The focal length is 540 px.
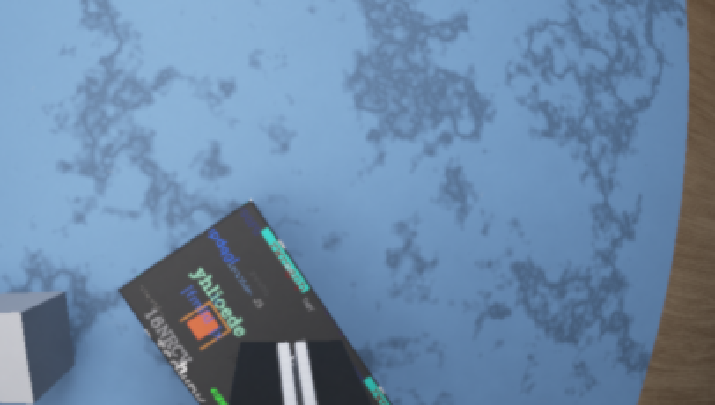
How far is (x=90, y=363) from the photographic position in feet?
0.659

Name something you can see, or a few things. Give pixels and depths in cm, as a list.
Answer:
- box (236,305): 15.4 cm

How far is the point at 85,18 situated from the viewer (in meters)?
0.201

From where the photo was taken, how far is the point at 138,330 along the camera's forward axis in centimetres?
20.6

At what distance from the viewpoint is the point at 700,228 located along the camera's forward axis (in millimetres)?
1174

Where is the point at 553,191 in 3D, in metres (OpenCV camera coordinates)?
(0.095, -0.004, 0.249)

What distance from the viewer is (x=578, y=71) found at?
10.01 inches

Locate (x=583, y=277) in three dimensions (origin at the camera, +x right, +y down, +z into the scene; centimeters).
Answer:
(11.4, 3.8, 25.3)

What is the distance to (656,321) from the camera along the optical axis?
0.265 metres

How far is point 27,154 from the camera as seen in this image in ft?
0.639

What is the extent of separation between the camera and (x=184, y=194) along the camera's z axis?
210 mm
